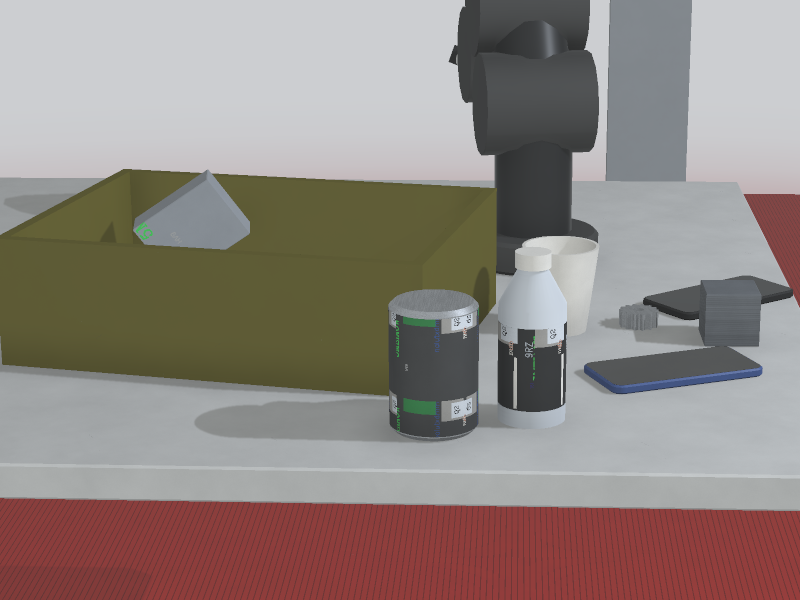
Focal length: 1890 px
### Are the camera and the box near x=194, y=217 separated by more than 1.3m? Answer in JSON.
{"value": true}

### From this vantage point, how far off is the can near x=433, y=364? Give it in m. Answer in JSON.
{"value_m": 1.52}

### depth from camera for the cube near x=729, y=313
Give it in m. Answer in JSON.
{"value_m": 1.77}

### Give me the depth of the spot at pixel x=428, y=187. Give it in m. Answer in JSON.
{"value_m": 1.89}

### Estimate the camera's range to the spot at pixel x=501, y=250. Give it in m. Answer in JSON.
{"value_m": 2.02}

### Quick one: depth of the spot at pixel x=758, y=331? Give it in m. Answer in JSON.
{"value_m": 1.77}

